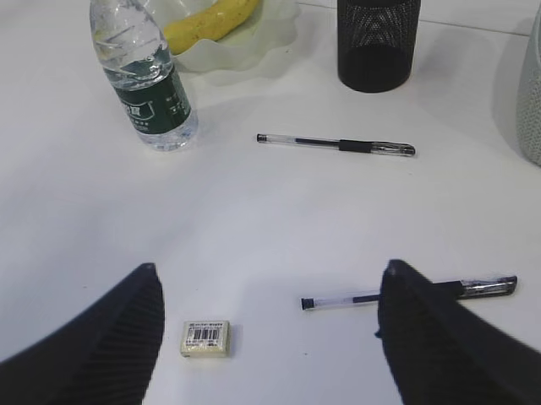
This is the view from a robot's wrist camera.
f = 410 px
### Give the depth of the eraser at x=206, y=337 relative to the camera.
Approx. 28.7 cm.

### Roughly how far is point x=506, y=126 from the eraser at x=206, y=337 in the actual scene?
Approx. 32.4 cm.

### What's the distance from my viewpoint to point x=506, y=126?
Approx. 38.9 cm.

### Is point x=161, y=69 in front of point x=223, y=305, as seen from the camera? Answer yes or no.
No.

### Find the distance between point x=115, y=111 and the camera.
Approx. 48.2 cm.

